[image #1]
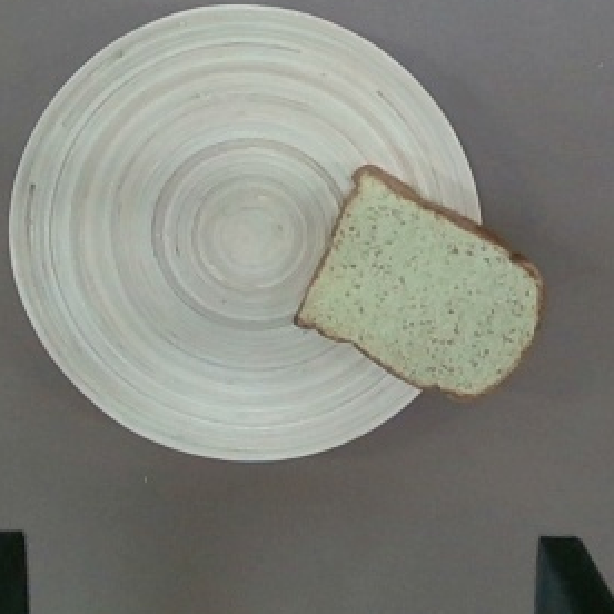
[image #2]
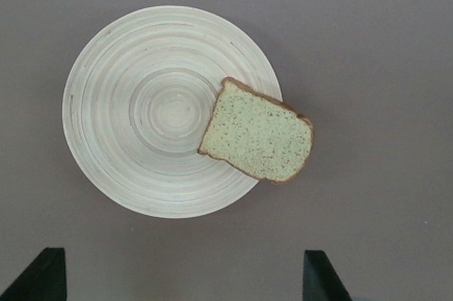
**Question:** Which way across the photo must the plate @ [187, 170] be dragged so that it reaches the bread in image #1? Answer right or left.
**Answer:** right

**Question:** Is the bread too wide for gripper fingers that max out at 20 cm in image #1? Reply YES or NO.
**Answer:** NO.

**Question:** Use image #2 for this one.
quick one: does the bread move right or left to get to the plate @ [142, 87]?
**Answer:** left

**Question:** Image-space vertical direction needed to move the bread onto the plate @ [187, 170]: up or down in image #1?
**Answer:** up

